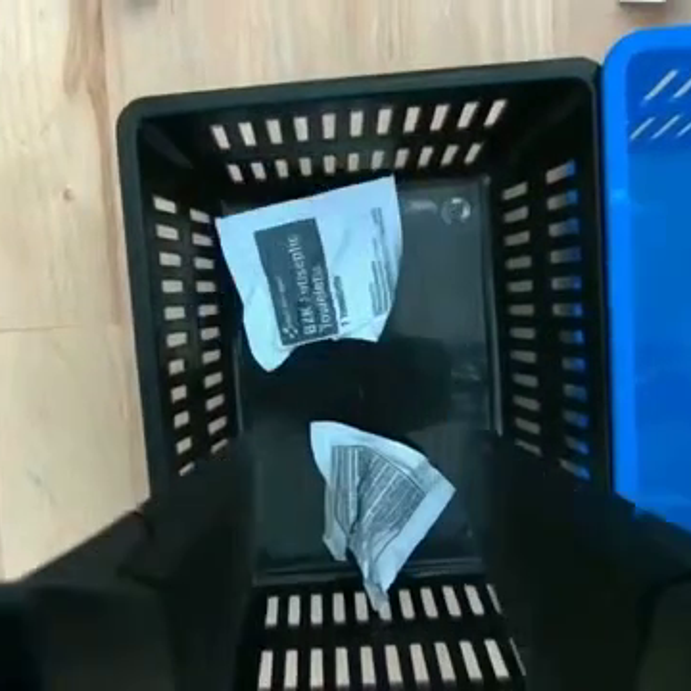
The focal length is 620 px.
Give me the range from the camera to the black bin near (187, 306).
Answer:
Roughly 0.167 m from the viewpoint.
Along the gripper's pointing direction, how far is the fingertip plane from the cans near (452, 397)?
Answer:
I can't tell, because I don't see any cans.
